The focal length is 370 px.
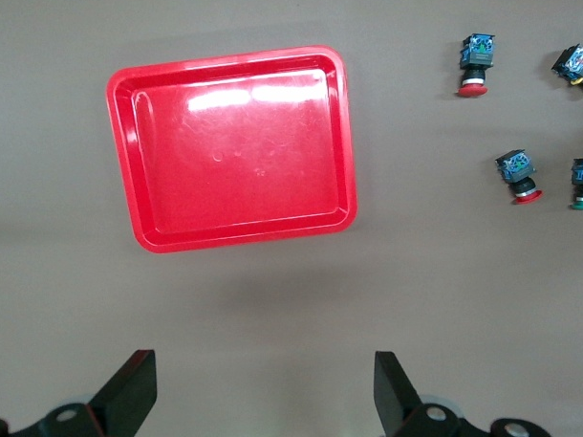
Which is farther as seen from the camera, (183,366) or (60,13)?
(183,366)

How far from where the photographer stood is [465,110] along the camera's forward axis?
0.55m

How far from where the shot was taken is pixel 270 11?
0.52 metres

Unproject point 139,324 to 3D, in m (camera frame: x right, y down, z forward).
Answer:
(-0.248, 0.173, 0.599)

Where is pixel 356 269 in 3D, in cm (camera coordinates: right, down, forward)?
(10.3, 8.1, 59.3)

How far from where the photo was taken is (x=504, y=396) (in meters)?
0.65

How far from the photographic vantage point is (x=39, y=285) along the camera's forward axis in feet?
1.91

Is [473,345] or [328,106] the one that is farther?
[473,345]

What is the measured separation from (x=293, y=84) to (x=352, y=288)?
1.073ft

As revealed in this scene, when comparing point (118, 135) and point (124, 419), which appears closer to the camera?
point (124, 419)

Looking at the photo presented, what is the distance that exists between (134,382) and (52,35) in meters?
0.57

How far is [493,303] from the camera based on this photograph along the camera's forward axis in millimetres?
613

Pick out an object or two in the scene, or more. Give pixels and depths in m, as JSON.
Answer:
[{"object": "red tray", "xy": [235, 148], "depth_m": 0.551}]

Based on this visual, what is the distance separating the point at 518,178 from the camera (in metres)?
0.55

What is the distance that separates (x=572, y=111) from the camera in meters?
0.56

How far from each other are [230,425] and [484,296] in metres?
0.48

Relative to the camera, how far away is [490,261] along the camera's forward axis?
599mm

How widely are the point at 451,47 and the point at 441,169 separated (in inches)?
6.94
